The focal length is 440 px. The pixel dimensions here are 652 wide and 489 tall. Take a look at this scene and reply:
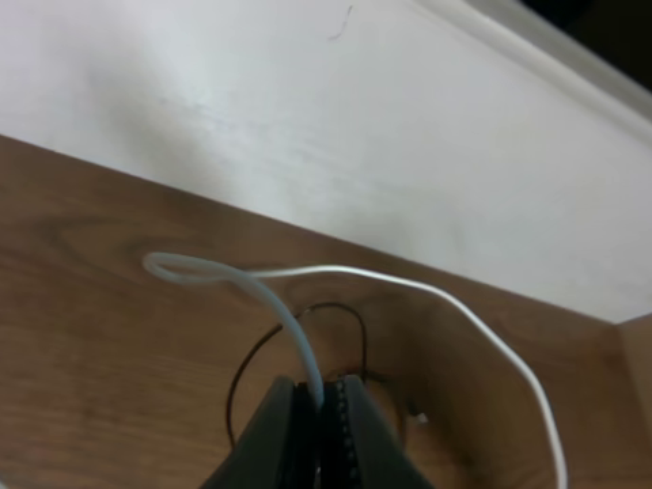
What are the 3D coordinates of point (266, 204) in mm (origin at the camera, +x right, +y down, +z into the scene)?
(-81, -55, 605)

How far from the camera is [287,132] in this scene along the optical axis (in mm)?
486

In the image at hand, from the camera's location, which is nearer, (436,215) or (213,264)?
(213,264)

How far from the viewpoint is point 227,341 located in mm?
521

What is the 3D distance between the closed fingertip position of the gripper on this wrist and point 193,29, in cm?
37.9

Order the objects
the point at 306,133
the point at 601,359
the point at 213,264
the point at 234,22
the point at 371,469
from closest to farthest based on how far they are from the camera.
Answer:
the point at 371,469
the point at 234,22
the point at 306,133
the point at 213,264
the point at 601,359

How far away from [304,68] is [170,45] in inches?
4.85

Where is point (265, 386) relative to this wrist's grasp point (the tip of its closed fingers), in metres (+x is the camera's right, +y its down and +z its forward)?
(-0.069, 0.134, 0.425)

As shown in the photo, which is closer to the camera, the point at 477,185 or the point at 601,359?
the point at 477,185

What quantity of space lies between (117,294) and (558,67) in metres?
0.504

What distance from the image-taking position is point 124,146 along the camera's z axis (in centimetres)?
50.6

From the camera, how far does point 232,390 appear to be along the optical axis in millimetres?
499

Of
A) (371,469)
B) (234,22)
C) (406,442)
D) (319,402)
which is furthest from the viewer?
(406,442)

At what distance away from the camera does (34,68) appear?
41.5 cm

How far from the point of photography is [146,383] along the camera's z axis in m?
0.457

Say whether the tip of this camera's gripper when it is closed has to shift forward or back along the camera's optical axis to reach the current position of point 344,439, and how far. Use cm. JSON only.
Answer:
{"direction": "back", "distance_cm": 2.3}

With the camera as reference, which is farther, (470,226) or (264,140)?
(470,226)

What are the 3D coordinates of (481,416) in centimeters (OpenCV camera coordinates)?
(23.5, 26.0, 66.9)

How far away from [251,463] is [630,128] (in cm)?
56.4

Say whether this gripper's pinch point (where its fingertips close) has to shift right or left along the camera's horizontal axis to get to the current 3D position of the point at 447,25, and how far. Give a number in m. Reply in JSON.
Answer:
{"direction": "right", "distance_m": 0.106}

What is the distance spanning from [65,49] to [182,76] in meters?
0.105

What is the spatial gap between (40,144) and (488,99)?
0.501 meters

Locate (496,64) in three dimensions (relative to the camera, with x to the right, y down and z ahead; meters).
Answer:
(0.158, -0.167, 0.409)

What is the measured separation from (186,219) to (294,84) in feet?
0.771

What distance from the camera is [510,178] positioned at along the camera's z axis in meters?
0.551

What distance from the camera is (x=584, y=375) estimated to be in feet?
2.763

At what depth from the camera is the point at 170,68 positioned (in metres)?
0.415
